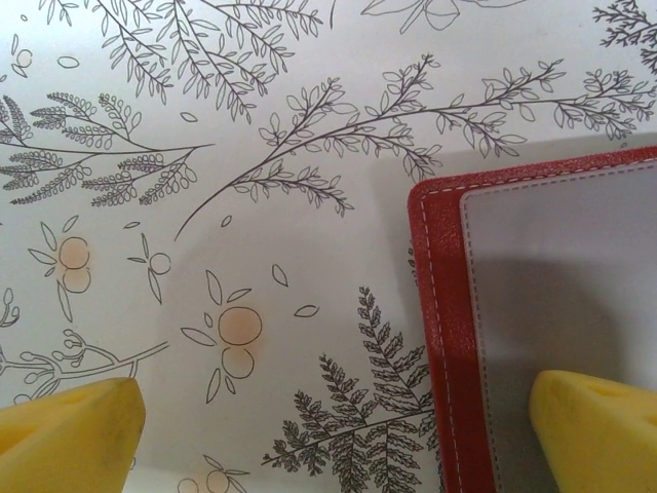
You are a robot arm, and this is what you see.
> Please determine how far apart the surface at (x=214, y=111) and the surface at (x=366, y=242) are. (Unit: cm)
6.0 cm
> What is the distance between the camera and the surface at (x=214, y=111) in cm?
11.7 cm
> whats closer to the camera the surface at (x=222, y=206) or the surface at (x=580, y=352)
the surface at (x=580, y=352)
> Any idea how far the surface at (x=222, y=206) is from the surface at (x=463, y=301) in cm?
7.0 cm
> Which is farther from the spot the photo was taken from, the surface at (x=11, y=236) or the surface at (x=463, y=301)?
the surface at (x=11, y=236)
